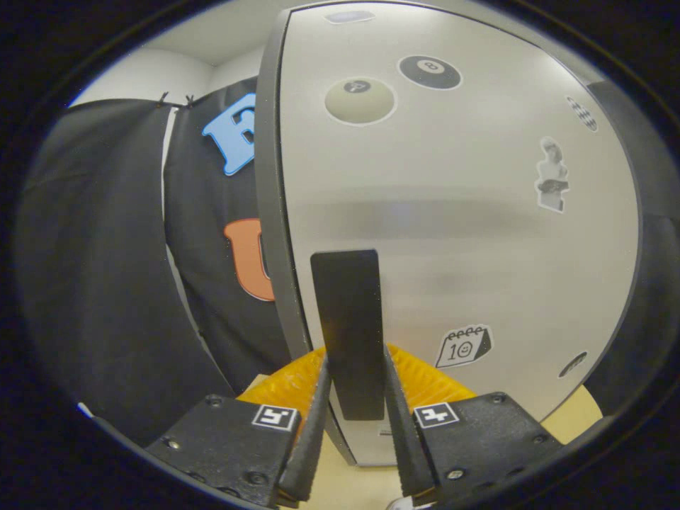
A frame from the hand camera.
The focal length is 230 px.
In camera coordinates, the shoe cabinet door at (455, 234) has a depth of one hundred thirty-one millimetres.
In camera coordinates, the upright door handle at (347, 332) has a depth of one hundred fifteen millimetres.
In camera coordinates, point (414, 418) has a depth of fifty-six millimetres.
